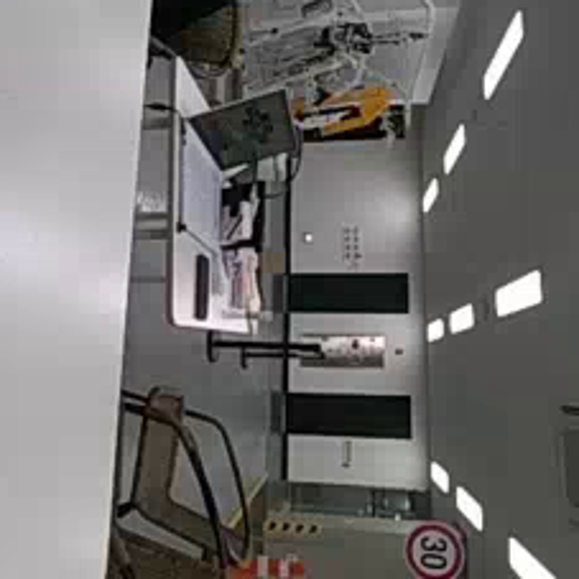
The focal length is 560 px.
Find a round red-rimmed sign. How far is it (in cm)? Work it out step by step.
Position in the image: (432, 544)
Endpoints: (406, 550), (462, 550)
Size in the image = 462 - 406 = 56 px
True size ≈ 42.6 cm
Distance = focal length · true size / size in the image = 560 · 42.6 / 56 = 426.0 cm
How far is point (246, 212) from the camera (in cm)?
151.7
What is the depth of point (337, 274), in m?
8.87
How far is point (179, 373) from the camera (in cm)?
405.0
